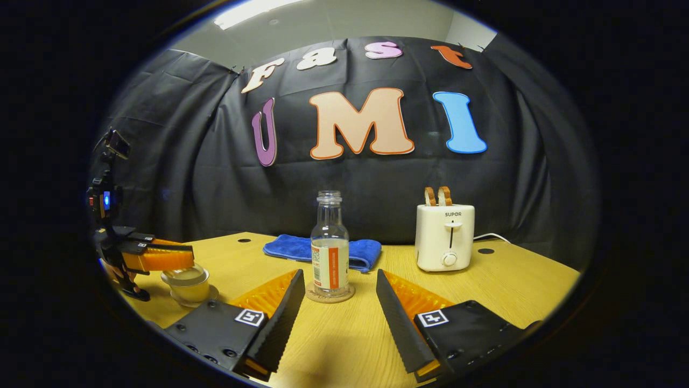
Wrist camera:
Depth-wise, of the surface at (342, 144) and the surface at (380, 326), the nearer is the surface at (380, 326).
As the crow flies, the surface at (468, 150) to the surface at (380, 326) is 601 mm.
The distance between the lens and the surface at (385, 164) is 553 mm.
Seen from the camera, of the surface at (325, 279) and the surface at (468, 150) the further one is the surface at (468, 150).
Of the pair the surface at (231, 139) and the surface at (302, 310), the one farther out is the surface at (231, 139).
